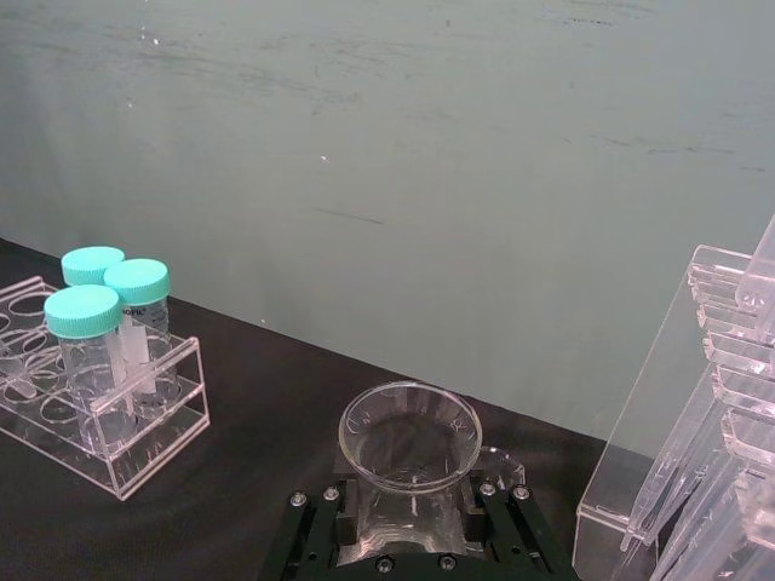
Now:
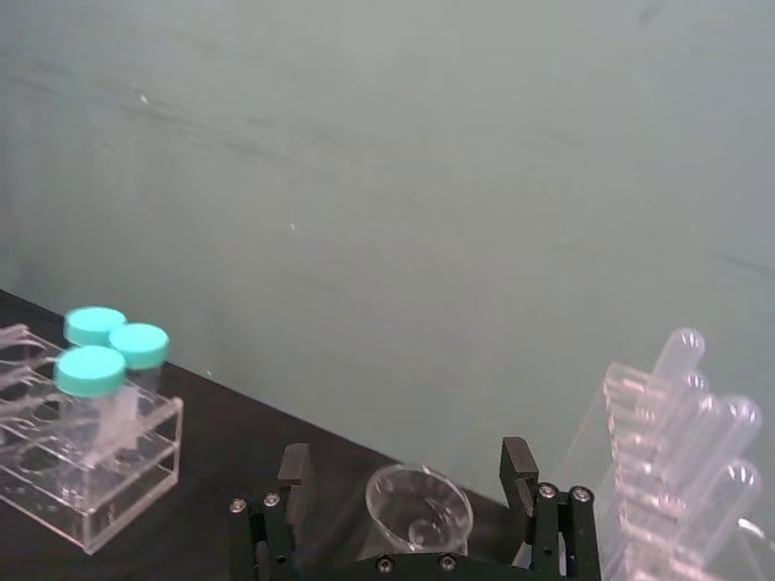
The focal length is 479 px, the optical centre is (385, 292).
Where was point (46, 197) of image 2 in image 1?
[86, 163]
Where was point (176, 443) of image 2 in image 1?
[201, 384]
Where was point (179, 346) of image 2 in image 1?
[232, 297]
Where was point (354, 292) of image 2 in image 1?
[396, 221]
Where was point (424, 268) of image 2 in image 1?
[469, 185]
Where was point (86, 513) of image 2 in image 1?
[108, 460]
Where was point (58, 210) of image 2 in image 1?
[99, 174]
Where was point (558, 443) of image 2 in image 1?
[634, 364]
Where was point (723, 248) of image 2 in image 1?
out of view
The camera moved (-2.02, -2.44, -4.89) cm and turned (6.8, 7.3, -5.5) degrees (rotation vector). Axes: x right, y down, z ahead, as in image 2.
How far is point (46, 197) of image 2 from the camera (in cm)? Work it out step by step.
In image 1: (86, 163)
Lens distortion: small
Without the rotation = (86, 163) rotated by (-6.8, -7.3, 5.5) degrees = (17, 181)
Shift in x = 17 - 46 = -29 px
Pixels from centre = 17 - 385 = -368 px
Depth = (focal length * move right - pixels from centre * move ahead) / shift = (479 * (-2.02) - (-368) * (-4.89)) / (-29) = (-967.58 - 1799.52) / (-29) = -2767.1 / (-29) = 95.4 cm
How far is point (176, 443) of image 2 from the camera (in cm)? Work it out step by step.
In image 1: (201, 384)
Lens distortion: small
Without the rotation = (201, 384) rotated by (-6.8, -7.3, 5.5) degrees = (108, 429)
Shift in x = 108 - 176 = -68 px
Pixels from centre = 108 - 385 = -277 px
Depth = (focal length * move right - pixels from centre * move ahead) / shift = (479 * (-2.02) - (-277) * (-4.89)) / (-68) = (-967.58 - 1354.53) / (-68) = -2322.11 / (-68) = 34.1 cm
